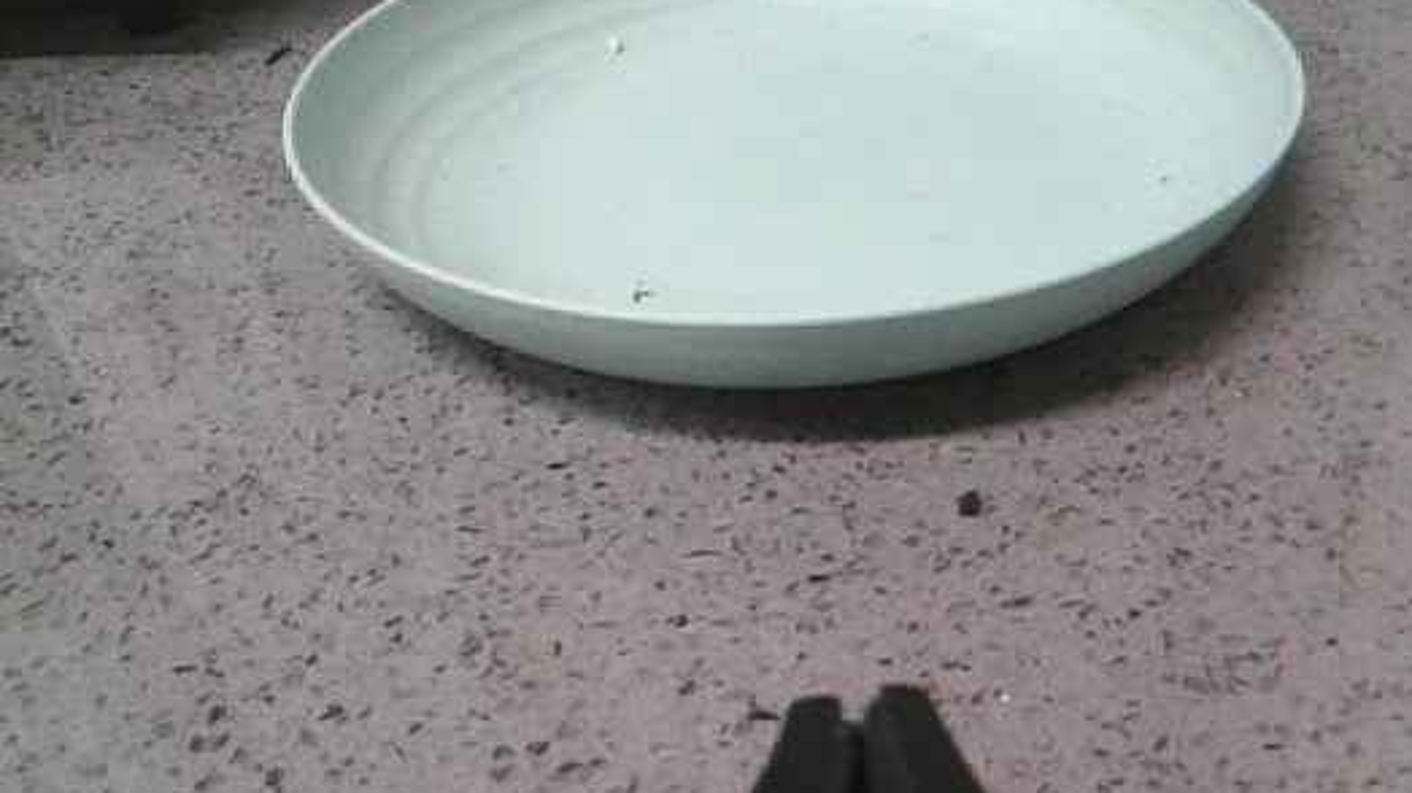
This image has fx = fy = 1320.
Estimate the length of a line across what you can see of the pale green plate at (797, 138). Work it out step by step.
Actual span ≈ 18.1 cm
Edge pixels: (288, 167), (1300, 125)
Span in the image = √((1300 - 288)² + (167 - 125)²) = 1013 px
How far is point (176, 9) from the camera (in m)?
0.36
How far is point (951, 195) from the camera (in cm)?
27.4
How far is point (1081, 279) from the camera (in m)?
0.20
